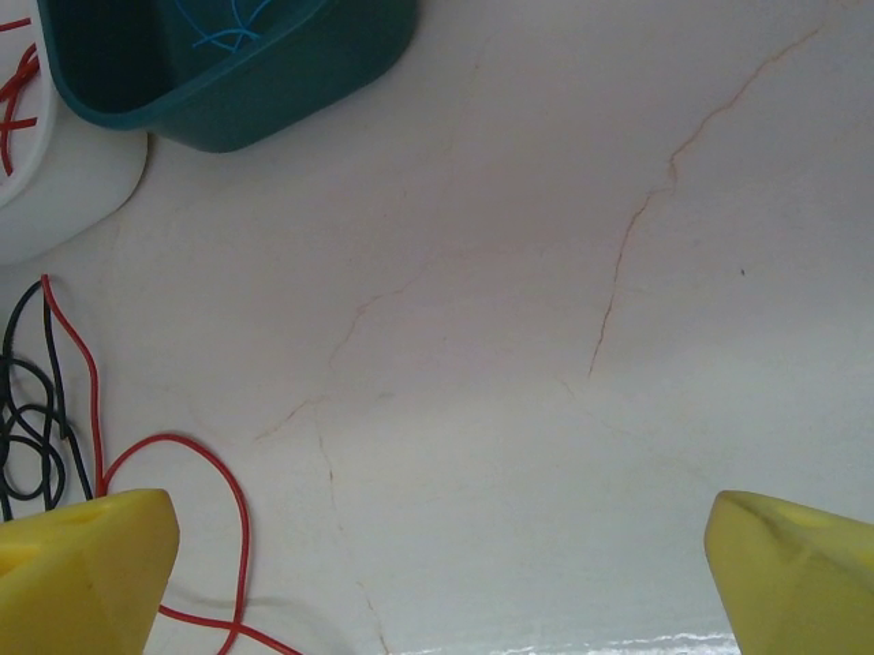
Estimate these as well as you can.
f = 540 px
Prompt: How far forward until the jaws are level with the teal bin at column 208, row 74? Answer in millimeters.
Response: 149 mm

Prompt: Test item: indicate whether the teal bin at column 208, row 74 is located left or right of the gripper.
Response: left

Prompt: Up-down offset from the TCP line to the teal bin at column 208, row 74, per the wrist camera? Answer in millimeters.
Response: up 67 mm

